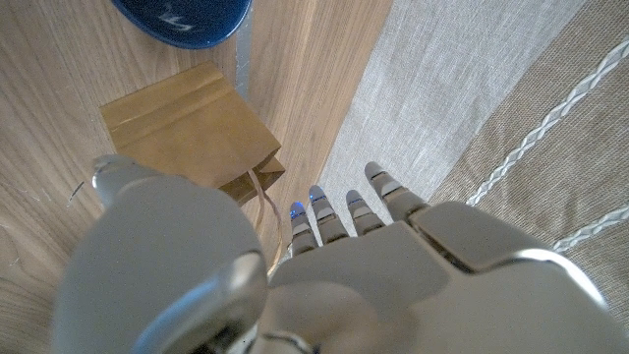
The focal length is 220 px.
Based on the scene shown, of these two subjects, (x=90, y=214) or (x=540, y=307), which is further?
(x=90, y=214)

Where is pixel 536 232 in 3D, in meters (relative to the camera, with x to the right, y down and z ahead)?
(0.321, 0.065, 0.311)

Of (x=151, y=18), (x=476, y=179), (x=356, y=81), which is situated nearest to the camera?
(x=151, y=18)

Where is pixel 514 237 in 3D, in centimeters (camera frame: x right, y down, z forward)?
(5.4, 1.3, 5.8)

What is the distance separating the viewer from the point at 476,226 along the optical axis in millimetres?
64

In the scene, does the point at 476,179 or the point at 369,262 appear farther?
the point at 476,179

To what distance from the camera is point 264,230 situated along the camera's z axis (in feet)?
2.076

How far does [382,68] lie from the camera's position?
41.3 cm

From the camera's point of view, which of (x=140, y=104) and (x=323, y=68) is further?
(x=323, y=68)

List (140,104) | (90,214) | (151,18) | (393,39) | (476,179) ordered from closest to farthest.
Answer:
(151,18)
(140,104)
(90,214)
(476,179)
(393,39)

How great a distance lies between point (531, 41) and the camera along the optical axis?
0.858 ft

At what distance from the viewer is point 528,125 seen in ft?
0.919

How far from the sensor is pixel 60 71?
18.2 cm

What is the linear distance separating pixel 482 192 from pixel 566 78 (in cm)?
15.9

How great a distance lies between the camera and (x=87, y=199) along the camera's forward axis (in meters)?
0.263

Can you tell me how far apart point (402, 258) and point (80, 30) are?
27.2 centimetres

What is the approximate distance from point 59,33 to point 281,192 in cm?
41.8

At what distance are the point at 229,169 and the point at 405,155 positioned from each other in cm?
35.3

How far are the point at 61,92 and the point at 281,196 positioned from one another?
0.412 meters

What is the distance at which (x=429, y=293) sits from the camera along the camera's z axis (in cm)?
5.3

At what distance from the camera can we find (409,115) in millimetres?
400

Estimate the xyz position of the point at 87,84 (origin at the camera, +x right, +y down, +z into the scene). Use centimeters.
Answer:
(-20.0, -8.2, 19.8)

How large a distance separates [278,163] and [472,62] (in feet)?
1.011
